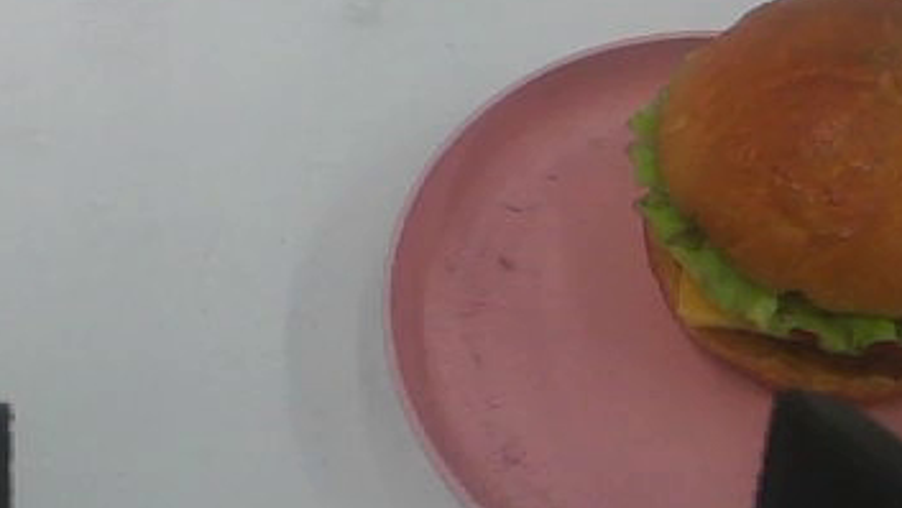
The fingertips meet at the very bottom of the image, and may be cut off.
**Question:** Looking at the image, how far left or right of the fingertips is the pink plate near (x=525, y=363)? A rough figure will do.
**Answer:** Right by 0.05 m

**Question:** Looking at this frame, how far are the fingertips from the burger near (x=857, y=182)? A rough figure will do.
**Answer:** 0.23 m

**Question:** Would the pink plate near (x=525, y=363) remain out ahead of the end effector after it moves 0.11 m forward? True or false?
**Answer:** True

